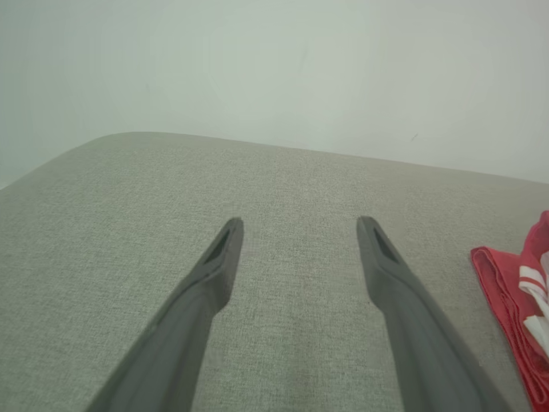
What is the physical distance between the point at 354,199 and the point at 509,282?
0.164 m

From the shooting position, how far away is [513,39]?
1.601 ft

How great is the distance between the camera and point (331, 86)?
1.872 ft

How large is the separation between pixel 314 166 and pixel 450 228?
18.9cm

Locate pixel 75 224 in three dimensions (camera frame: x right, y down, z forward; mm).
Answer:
(-181, 17, 263)

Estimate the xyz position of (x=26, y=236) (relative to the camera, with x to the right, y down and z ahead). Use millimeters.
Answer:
(-217, 26, 250)

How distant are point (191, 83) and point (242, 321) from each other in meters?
0.544

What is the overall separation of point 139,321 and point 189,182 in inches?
6.87

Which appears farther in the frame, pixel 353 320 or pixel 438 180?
pixel 438 180

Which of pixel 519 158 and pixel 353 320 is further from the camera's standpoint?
pixel 519 158

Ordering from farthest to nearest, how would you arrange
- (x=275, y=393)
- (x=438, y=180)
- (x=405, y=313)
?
(x=438, y=180) > (x=275, y=393) > (x=405, y=313)

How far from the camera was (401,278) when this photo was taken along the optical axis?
0.072 meters

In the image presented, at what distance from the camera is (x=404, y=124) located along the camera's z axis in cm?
59.1

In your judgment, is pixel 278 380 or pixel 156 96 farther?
pixel 156 96

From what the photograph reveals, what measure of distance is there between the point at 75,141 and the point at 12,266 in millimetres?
557

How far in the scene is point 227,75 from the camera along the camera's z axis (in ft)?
1.899

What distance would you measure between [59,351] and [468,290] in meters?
0.299

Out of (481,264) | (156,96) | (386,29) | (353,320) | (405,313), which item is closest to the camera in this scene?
(405,313)

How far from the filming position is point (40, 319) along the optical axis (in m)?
0.186

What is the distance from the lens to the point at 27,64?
0.597 metres

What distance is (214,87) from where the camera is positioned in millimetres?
593

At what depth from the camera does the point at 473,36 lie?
49.6 centimetres

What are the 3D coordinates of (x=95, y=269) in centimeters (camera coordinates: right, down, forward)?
(-13.7, 4.9, 21.9)
